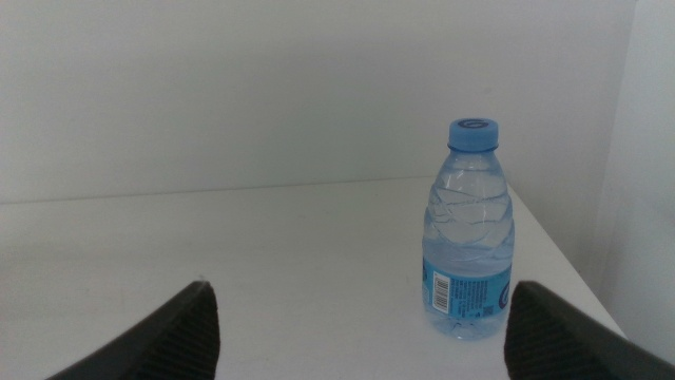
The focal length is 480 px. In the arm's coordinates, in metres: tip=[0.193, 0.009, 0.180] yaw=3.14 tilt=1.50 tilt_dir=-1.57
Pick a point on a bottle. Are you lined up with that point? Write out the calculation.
Bottle: pixel (469, 230)
Spot straight below the gripper: below the image
Error right in the image ≈ 0.083 m
Error up in the image ≈ 0.197 m
Image right, in the arm's axes = (cos(yaw), sin(yaw)) = (cos(3.14), sin(3.14)) = (-1.000, 0.002)
Image up, in the arm's axes = (-sin(yaw), cos(yaw)) = (-0.002, -1.000)
Move = error right * image right + error up * image up = 0.083 * (-1.000, 0.002) + 0.197 * (-0.002, -1.000) = (-0.083, -0.197) m
Target = tip + move = (0.193, 0.009) + (-0.083, -0.197) = (0.110, -0.188) m
Length of the move = sqrt((-0.083)^2 + (-0.197)^2) = 0.214 m
Lined up (within 0.02 m)? 0.214 >= 0.02, so no
